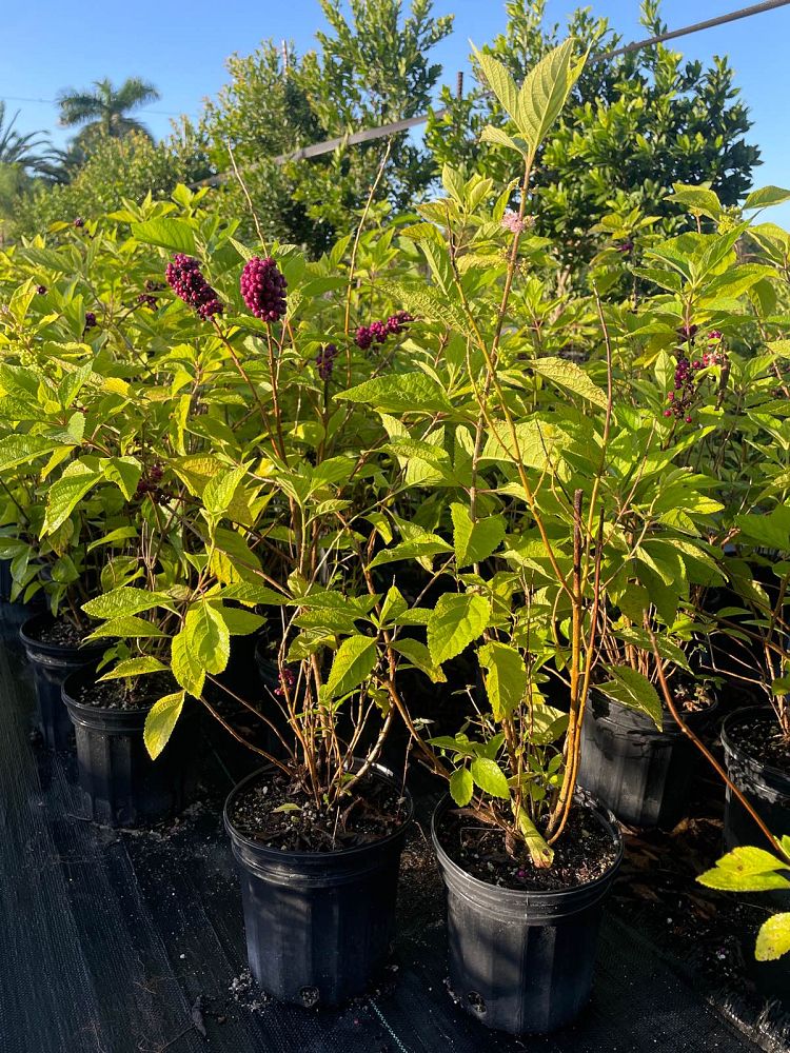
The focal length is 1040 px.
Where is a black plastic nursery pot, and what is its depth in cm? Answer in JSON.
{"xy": [317, 913], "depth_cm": 151.7}
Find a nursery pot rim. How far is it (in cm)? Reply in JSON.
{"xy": [321, 856], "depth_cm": 147.7}
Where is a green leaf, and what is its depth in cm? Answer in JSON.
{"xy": [400, 394], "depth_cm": 122.8}
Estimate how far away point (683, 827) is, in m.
1.991
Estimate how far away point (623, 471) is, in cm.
127.9
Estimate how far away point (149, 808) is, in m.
1.982
